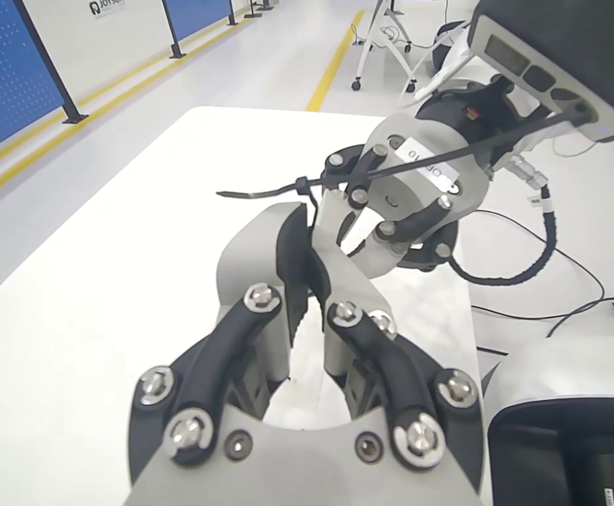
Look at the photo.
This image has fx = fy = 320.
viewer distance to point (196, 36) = 3.465m
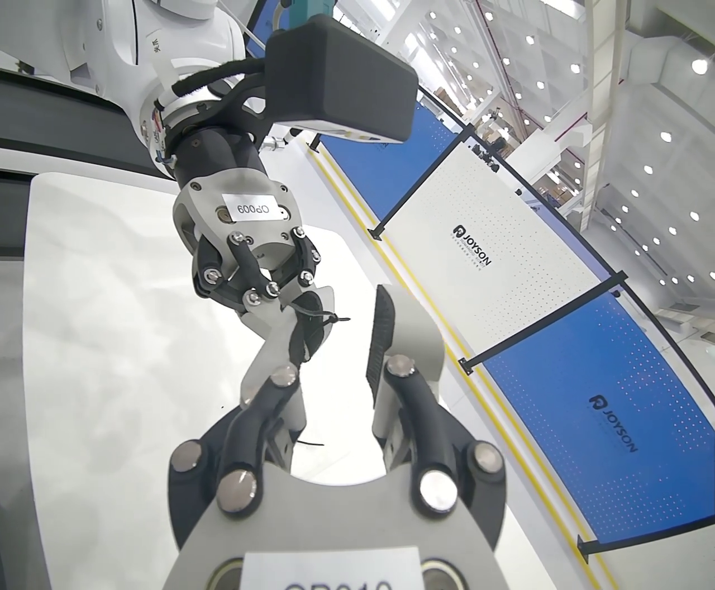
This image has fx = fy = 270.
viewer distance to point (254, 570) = 0.042m
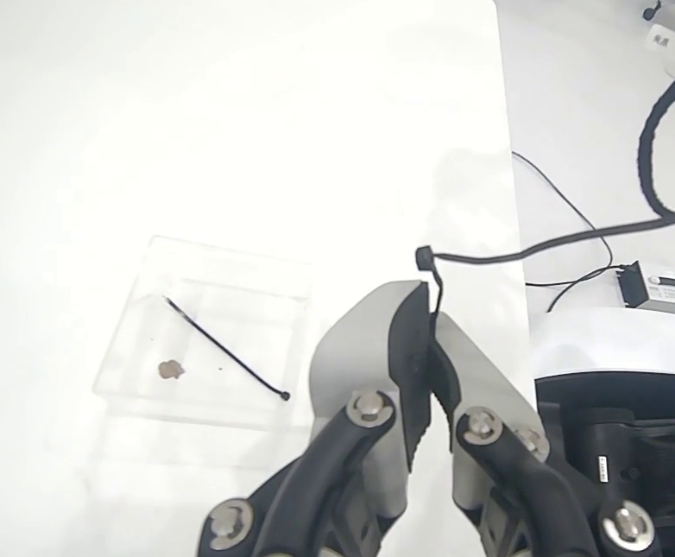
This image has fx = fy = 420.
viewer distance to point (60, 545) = 0.215m
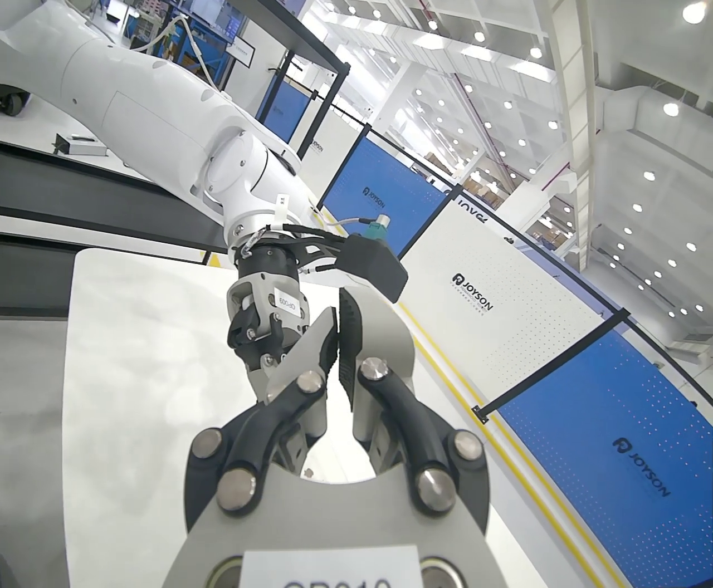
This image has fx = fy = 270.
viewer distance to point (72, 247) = 0.882m
